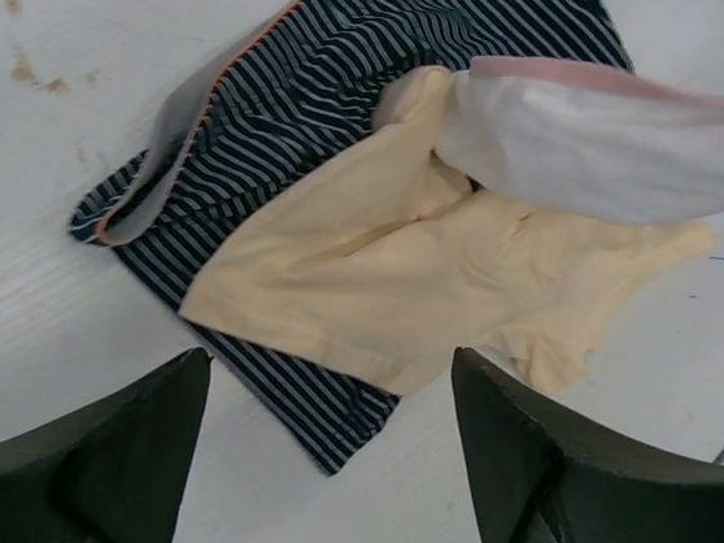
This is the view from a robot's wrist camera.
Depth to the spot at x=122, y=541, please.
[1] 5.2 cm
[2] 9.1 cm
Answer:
[2]
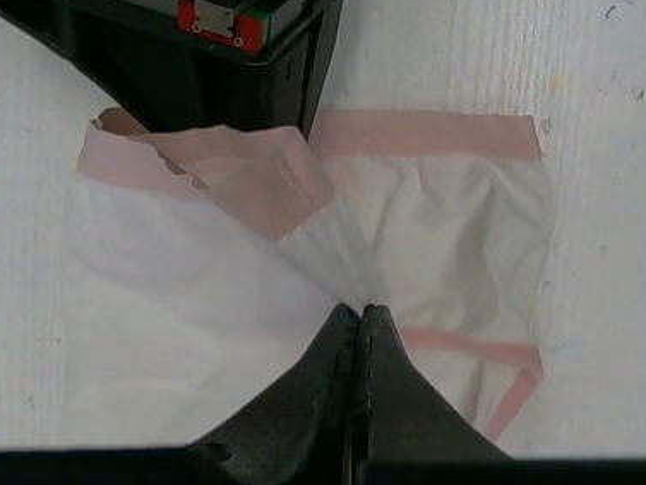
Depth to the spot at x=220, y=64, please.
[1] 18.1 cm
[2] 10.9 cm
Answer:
[1]
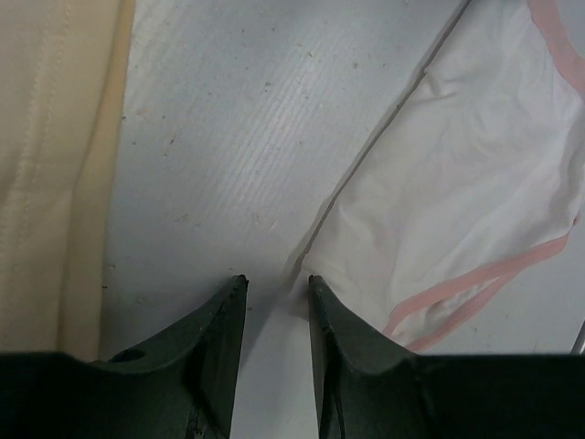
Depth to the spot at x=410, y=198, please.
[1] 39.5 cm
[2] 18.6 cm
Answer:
[2]
